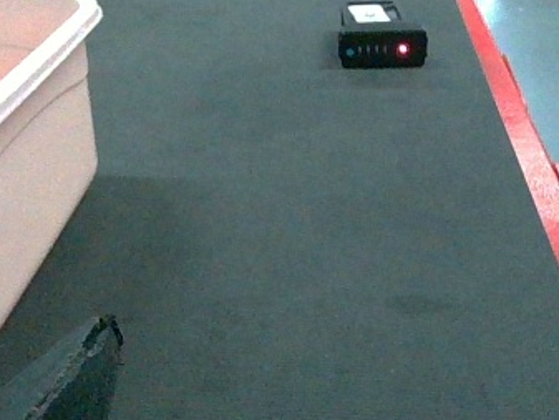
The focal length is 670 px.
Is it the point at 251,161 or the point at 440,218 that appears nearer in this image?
the point at 440,218

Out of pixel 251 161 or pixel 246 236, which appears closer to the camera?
pixel 246 236

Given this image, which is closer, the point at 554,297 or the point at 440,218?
the point at 554,297

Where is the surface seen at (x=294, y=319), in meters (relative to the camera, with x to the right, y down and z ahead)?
(0.010, 0.068, 0.415)

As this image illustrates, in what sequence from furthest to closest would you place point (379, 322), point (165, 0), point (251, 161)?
point (165, 0), point (251, 161), point (379, 322)

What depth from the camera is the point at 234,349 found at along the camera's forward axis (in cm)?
39.7

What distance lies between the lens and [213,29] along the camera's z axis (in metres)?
0.899

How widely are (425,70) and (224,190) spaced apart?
32.9 centimetres

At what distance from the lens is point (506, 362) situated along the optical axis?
37.8 centimetres

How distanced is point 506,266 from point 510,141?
0.195 meters

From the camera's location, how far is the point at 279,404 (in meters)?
0.362

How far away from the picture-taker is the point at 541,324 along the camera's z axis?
401 millimetres

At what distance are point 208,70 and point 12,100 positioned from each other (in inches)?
17.15

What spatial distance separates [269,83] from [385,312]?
0.384 metres

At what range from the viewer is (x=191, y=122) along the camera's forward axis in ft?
2.161

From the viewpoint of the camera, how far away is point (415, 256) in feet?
1.524

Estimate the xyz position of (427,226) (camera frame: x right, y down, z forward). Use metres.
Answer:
(0.111, 0.012, 0.494)

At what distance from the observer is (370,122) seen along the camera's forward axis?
0.647m

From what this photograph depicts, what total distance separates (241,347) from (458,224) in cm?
19.7

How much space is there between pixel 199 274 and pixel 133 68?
40.5cm

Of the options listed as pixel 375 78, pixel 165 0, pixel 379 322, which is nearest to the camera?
pixel 379 322

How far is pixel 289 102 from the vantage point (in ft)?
2.270

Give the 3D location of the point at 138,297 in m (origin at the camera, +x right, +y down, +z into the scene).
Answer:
(-0.090, 0.056, 0.437)
